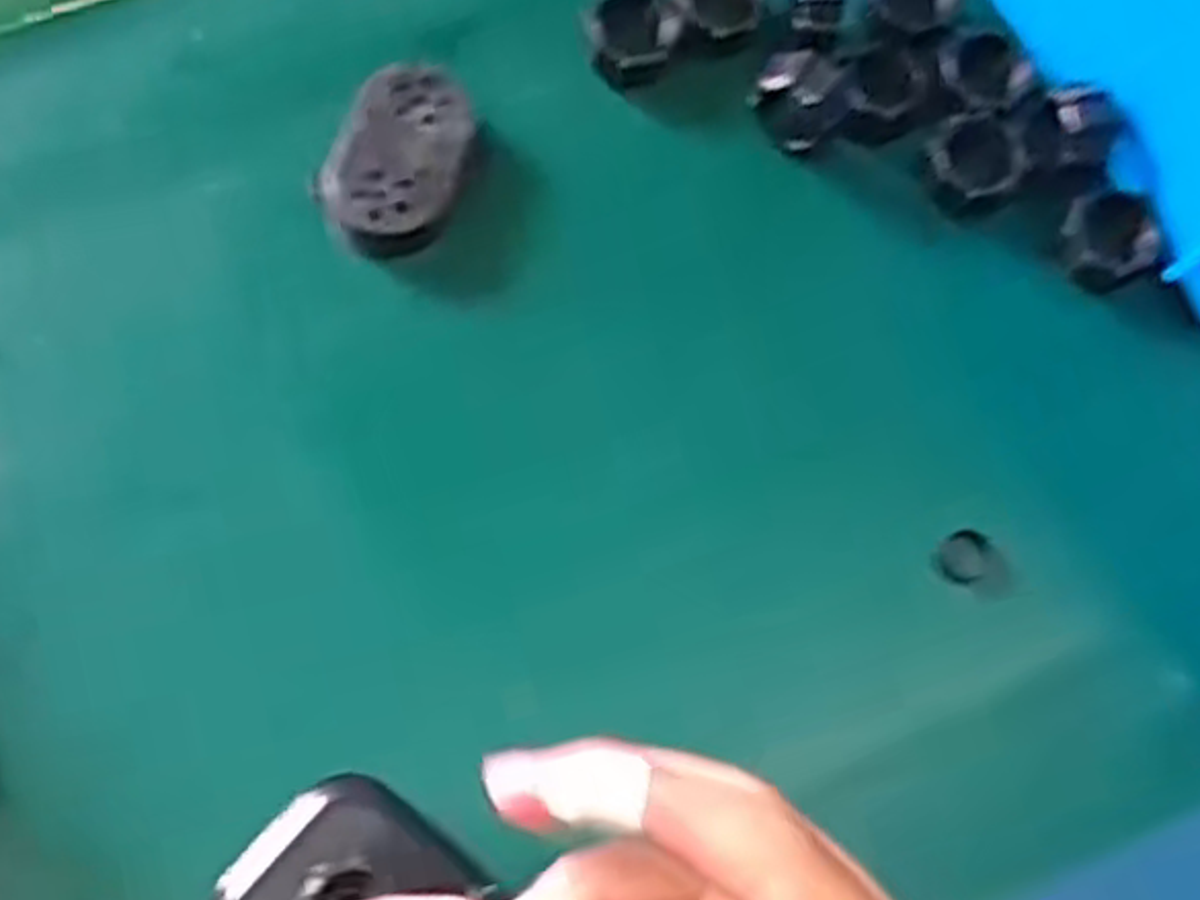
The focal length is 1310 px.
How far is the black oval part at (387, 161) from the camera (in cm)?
36.6
